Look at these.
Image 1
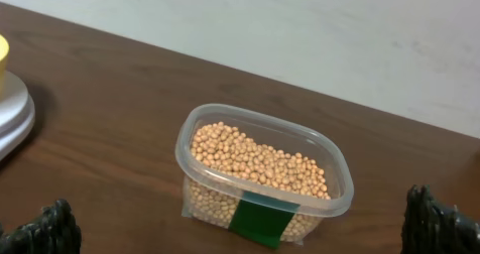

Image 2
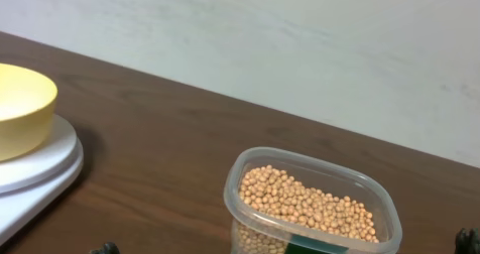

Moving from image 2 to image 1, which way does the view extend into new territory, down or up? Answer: down
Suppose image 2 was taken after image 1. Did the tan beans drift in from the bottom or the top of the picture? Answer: the top
